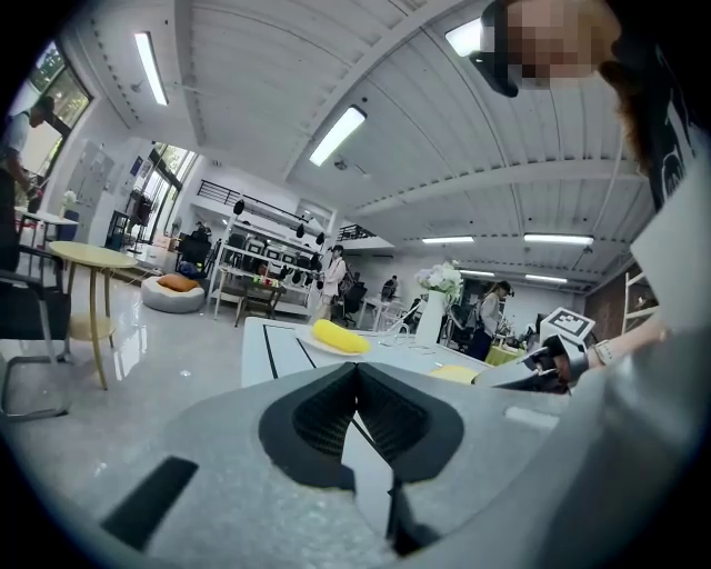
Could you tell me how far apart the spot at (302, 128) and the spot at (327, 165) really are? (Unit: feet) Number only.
2.8
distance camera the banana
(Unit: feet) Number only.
1.3
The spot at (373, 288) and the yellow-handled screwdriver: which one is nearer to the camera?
not in view
